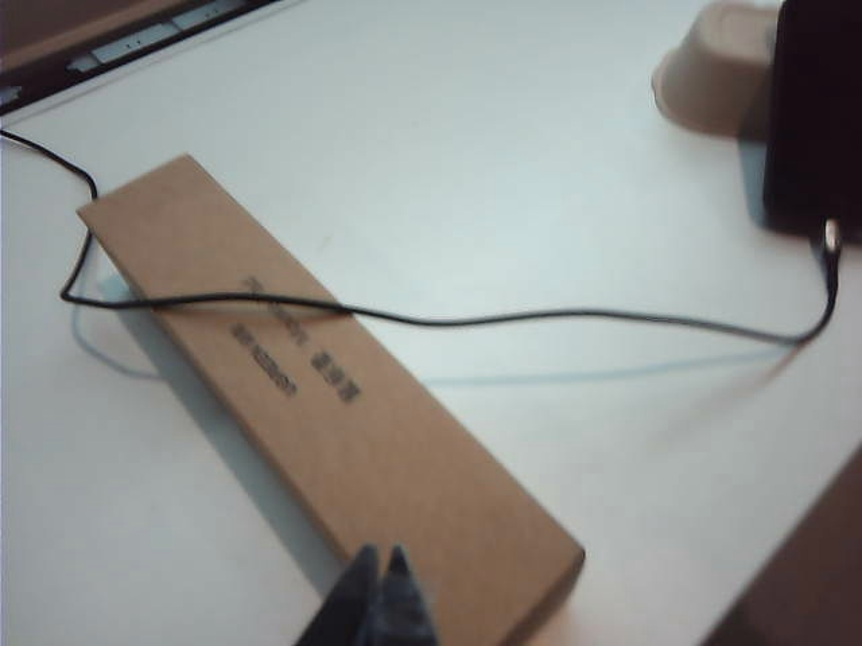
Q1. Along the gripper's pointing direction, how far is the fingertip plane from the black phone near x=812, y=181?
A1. That'd be 31.4 cm.

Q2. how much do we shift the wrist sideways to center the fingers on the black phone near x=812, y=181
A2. About 23.6 cm right.

